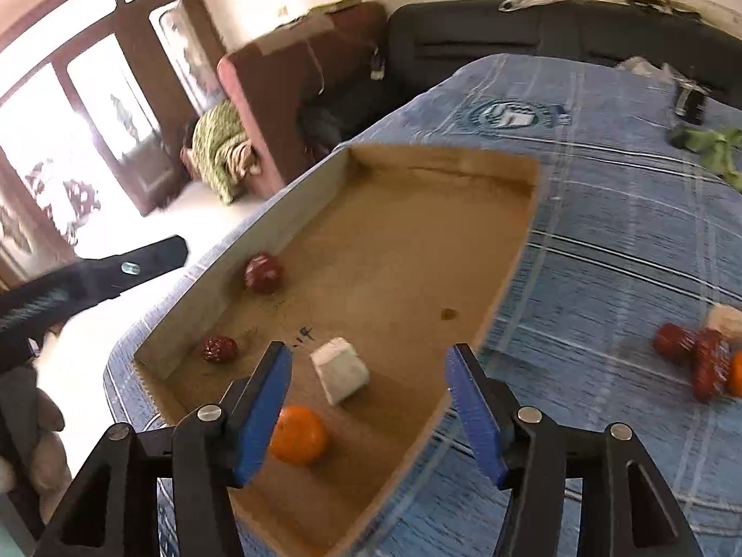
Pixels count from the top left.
Distance (the white block at (339, 370), the orange at (296, 435)) (centimeters) = 4.0
the white block at (339, 370) width, estimated (centimeters) = 2.4
depth to the white block at (339, 370) (centimeters) = 16.2
distance camera to the orange at (296, 435) (centimeters) = 14.5
